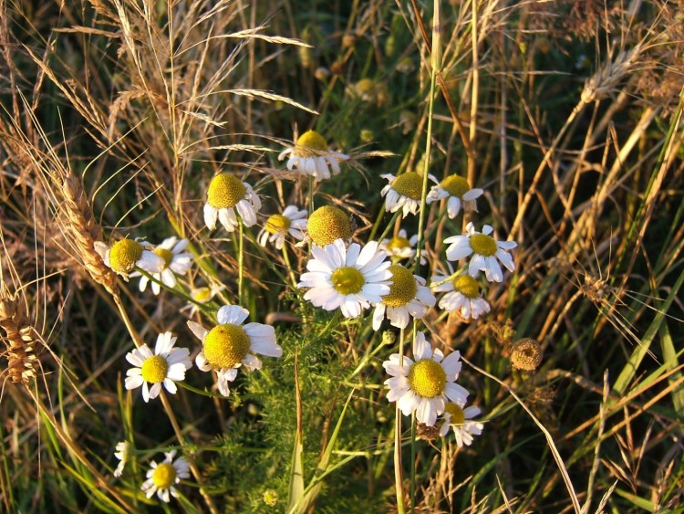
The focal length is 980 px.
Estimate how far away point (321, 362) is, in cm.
32.2
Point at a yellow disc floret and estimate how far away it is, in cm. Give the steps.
Location: (226, 346)
Edge pixels: (207, 361), (243, 330)
Apparent span = √((243 - 207)² + (361 - 330)²) = 48 px
Real span ≈ 1.4 cm
Distance = focal length · real span / apparent span = 980 · 1.4 / 48 = 28.6 cm
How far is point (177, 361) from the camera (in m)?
0.30
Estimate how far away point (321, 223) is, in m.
0.28
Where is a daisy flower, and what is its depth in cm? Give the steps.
Location: (233, 345)
Edge pixels: (195, 359), (274, 330)
Apparent span = √((274 - 195)² + (359 - 330)²) = 84 px
Real span ≈ 2.4 cm
Distance = focal length · real span / apparent span = 980 · 2.4 / 84 = 28.0 cm
